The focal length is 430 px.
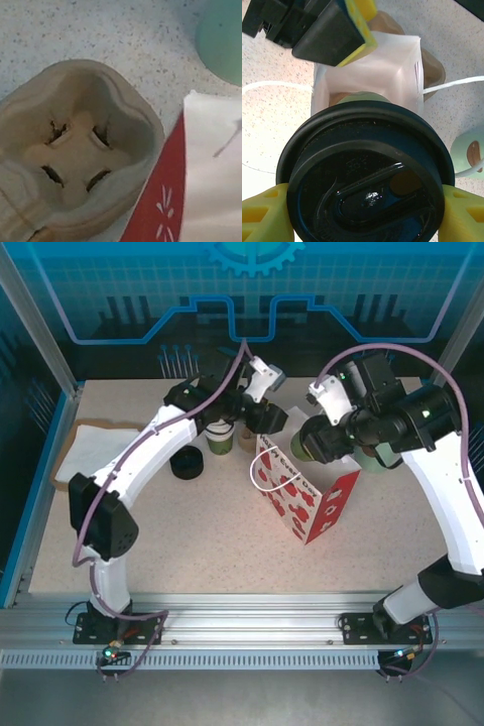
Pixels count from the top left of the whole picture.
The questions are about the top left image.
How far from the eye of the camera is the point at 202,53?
435 mm

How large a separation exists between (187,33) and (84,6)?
10.9 cm

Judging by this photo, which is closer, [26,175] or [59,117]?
[26,175]

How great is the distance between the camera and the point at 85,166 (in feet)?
1.070

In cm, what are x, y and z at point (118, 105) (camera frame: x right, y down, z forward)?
(-0.1, -1.1, 30.6)

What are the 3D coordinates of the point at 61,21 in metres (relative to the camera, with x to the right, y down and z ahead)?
(-0.057, -0.099, 0.446)

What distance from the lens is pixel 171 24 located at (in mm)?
457

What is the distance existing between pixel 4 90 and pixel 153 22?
16.2cm

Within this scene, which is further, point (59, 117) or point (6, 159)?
point (59, 117)

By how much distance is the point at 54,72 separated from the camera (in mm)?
309

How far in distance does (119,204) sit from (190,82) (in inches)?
7.44

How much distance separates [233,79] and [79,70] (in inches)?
7.10

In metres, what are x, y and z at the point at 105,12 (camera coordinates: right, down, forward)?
(-0.014, -0.112, 0.455)

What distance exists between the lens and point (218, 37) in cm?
39.5

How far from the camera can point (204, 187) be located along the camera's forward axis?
189mm

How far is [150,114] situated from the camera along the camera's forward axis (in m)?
0.302

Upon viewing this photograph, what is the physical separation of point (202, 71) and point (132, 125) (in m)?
0.158

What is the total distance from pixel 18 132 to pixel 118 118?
2.64 inches

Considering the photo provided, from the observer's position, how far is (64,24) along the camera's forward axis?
44.4 centimetres

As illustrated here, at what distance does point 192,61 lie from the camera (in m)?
0.439
